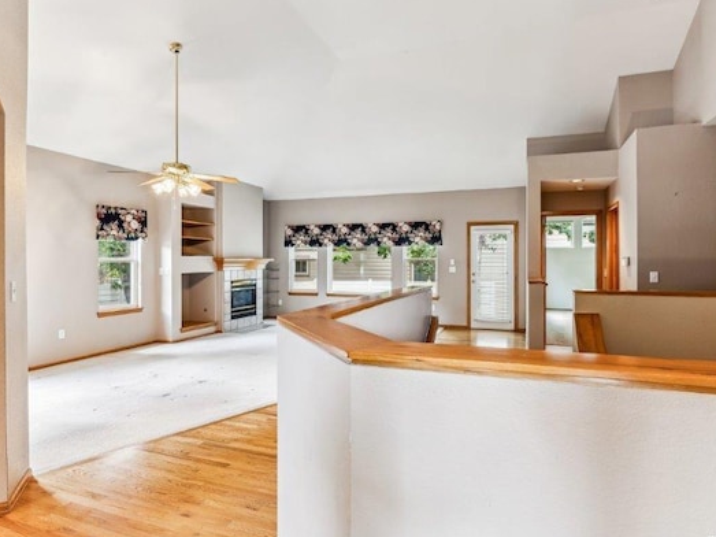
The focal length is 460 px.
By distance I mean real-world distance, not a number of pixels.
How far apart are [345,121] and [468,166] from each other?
2.26m

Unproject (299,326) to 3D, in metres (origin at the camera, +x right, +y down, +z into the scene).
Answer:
(-0.20, 0.19, 1.54)

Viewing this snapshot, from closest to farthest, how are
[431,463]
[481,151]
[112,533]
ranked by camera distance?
1. [431,463]
2. [112,533]
3. [481,151]

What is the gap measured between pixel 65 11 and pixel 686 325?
17.4ft

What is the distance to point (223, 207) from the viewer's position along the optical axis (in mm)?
8076

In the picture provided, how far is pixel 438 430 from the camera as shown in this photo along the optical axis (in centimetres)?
110

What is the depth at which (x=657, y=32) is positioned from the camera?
15.1ft

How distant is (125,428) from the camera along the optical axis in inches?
140

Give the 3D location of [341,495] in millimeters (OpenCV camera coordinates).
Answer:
(-44, 605, 1238)

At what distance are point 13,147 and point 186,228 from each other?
560 cm

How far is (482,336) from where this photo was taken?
7.67 meters

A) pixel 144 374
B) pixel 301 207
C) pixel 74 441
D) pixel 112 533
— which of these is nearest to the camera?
pixel 112 533

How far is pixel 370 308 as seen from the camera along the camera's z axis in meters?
2.64

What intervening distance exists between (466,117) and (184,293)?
5.59m

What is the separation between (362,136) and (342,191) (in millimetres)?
2086

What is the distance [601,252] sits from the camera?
269 inches

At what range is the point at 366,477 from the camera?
1179 millimetres

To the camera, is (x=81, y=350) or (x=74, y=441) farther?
(x=81, y=350)

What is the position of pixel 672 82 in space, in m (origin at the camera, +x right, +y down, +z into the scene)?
(3.46, -2.04, 5.03)

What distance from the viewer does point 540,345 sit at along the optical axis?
5701 millimetres

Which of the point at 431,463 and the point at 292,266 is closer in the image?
the point at 431,463

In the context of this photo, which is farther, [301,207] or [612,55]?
[301,207]

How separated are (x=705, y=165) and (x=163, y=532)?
5043 millimetres
